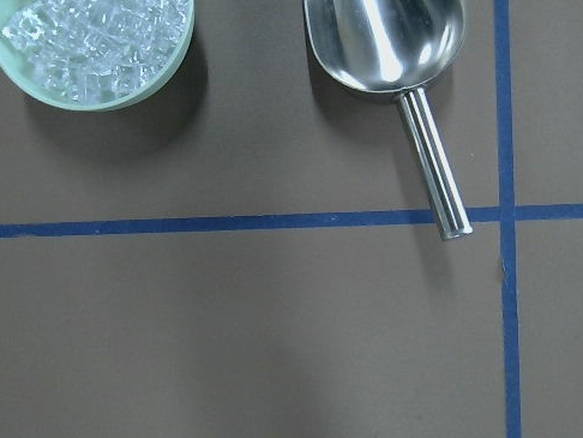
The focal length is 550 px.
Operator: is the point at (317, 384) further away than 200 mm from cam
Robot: Yes
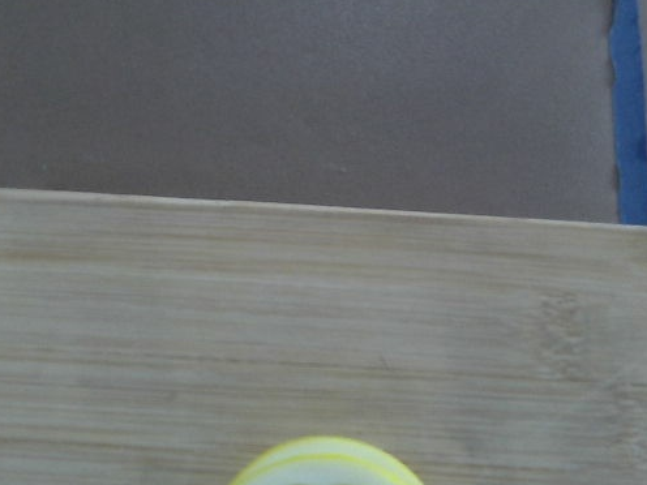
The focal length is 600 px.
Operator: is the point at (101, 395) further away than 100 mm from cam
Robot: Yes
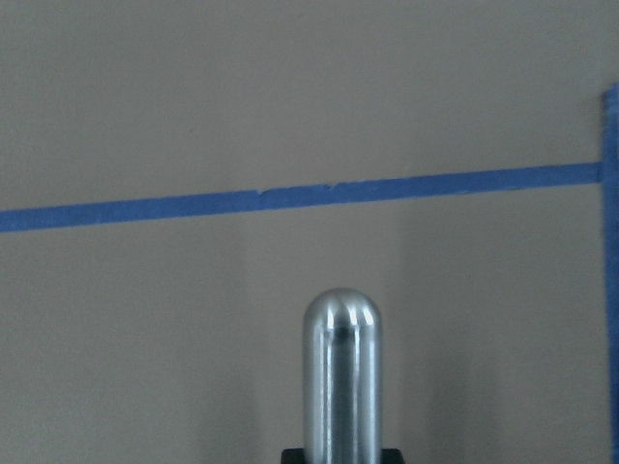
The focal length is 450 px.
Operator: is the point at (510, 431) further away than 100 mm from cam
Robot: Yes
